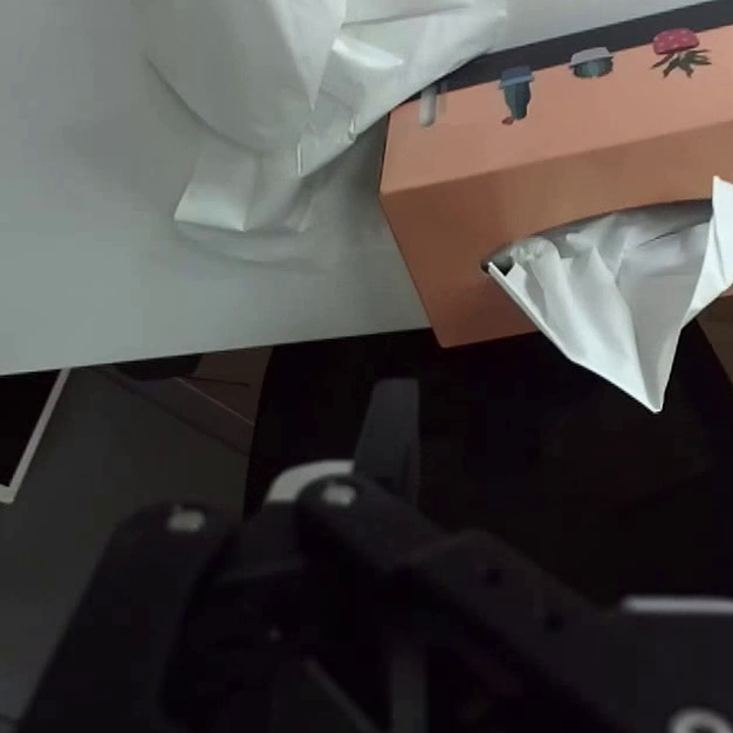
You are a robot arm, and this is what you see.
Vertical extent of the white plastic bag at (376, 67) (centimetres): 5.5
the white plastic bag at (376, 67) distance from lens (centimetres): 47.1
